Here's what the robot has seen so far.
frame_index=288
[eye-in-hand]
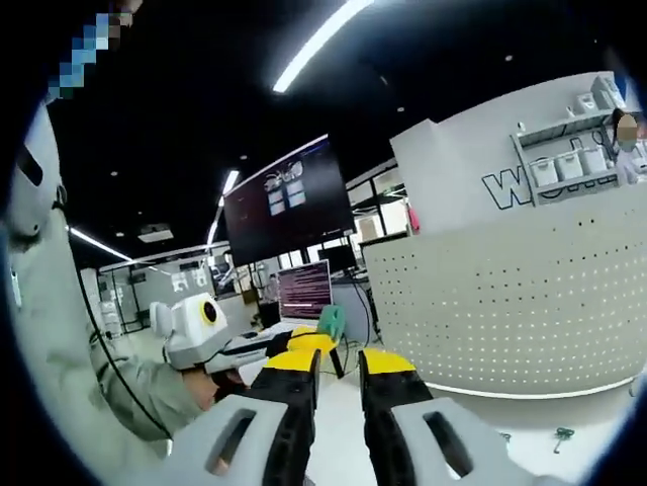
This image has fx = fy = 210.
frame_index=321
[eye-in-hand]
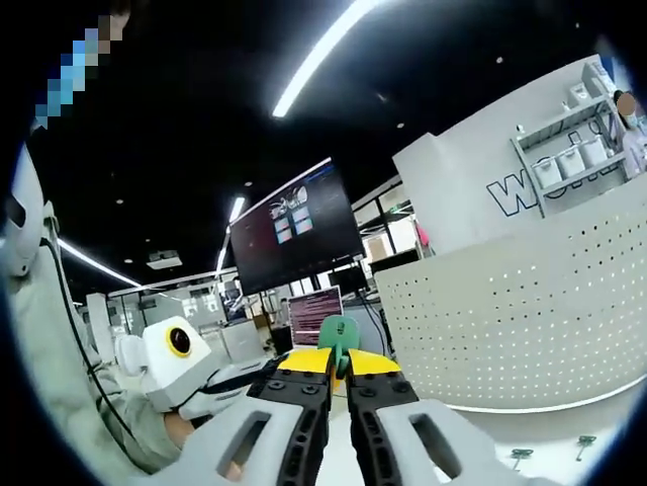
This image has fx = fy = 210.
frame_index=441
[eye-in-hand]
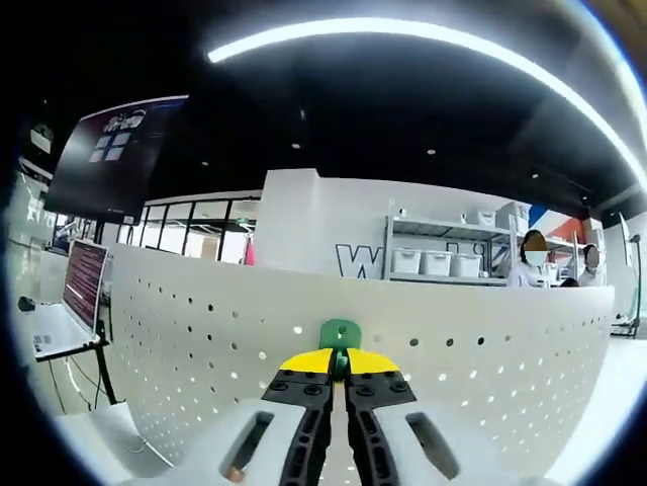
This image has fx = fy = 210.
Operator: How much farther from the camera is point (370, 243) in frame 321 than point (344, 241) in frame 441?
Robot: 182.4 cm
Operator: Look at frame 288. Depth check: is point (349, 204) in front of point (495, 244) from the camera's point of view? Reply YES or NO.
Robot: NO
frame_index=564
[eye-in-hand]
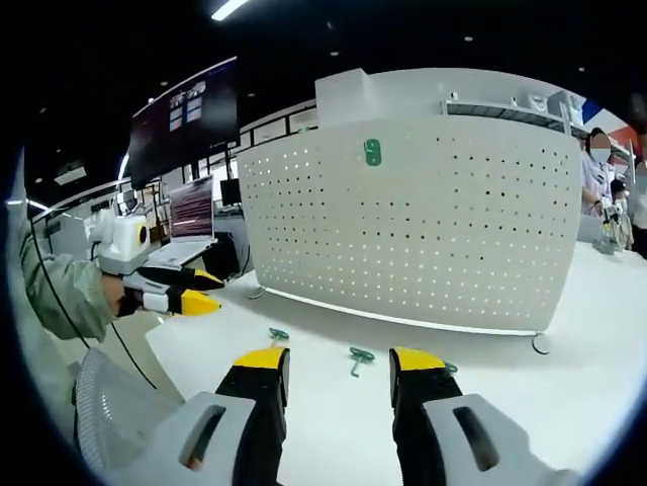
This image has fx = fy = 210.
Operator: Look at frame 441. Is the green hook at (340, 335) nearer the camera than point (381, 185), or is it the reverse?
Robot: the green hook at (340, 335)
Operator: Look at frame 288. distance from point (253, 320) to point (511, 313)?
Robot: 405.5 cm
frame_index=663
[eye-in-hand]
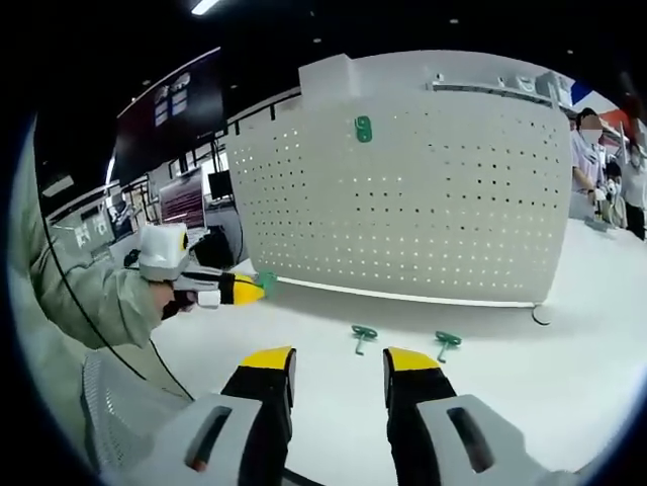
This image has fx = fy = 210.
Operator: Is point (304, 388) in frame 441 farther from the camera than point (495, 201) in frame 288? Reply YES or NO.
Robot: NO
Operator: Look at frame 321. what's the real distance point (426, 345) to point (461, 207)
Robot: 246.0 cm
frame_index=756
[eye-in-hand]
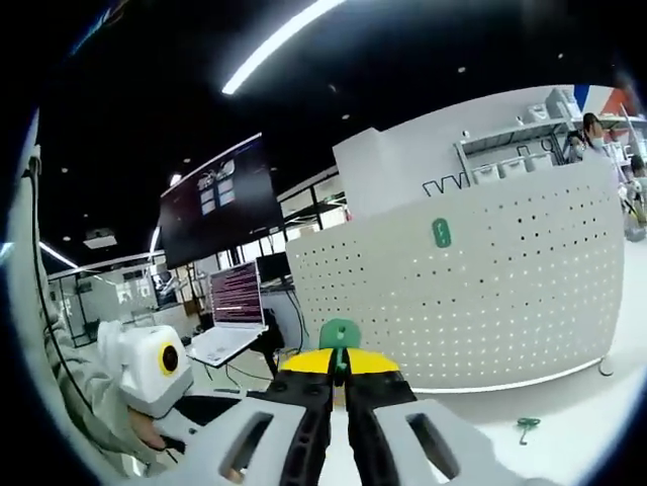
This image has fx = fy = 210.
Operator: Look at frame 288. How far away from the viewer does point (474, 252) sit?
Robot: 31.1 cm
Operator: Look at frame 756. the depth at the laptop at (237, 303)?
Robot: 74.5 cm
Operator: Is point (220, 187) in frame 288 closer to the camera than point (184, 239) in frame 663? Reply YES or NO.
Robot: NO
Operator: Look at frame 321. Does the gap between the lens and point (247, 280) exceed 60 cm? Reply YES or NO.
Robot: YES
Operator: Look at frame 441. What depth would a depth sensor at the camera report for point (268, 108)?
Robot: 185.0 cm
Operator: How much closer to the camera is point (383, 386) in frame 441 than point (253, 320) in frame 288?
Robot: 358.5 cm
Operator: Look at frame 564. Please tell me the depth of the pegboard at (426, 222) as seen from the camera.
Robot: 31.3 cm
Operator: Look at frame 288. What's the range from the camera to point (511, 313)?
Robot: 26.3 cm
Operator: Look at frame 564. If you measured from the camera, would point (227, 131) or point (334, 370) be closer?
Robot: point (334, 370)
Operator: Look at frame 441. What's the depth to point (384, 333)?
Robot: 12.5 cm
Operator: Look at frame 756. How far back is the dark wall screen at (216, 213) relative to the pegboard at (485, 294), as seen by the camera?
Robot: 38.8 cm
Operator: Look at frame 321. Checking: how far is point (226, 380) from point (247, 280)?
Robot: 79.4 cm
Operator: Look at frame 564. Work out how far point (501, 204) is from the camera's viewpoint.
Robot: 24.4 cm
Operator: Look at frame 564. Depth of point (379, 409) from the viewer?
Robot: 22.2 cm
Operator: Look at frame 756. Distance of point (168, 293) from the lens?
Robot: 335.4 cm
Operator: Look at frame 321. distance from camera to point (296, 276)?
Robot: 74.9 cm
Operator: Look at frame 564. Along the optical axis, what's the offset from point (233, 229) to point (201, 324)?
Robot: -208.6 cm
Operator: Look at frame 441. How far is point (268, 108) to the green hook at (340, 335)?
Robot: 243.0 cm
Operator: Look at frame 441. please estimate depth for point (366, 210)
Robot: 275.9 cm
